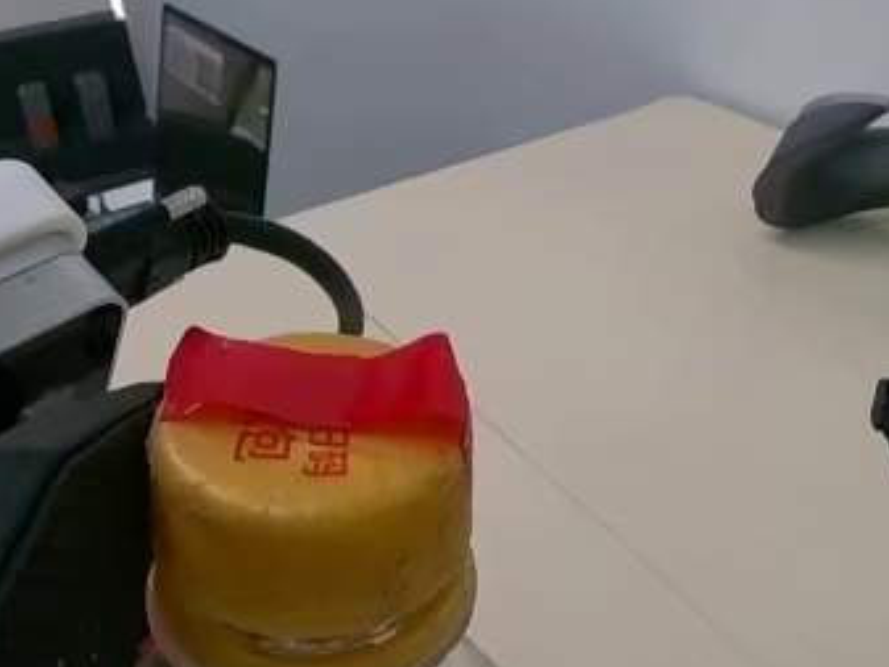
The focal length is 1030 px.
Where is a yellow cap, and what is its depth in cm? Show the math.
Pixel: (312, 578)
Edge pixels: (156, 561), (469, 570)
Size in pixels = √((469 - 156)² + (570 - 561)²) = 313 px
Physical size ≈ 2.9 cm
Depth = focal length · physical size / size in pixels = 1030 · 2.9 / 313 = 9.5 cm
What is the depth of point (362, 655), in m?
0.094
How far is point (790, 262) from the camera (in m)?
0.612
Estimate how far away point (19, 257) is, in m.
0.130
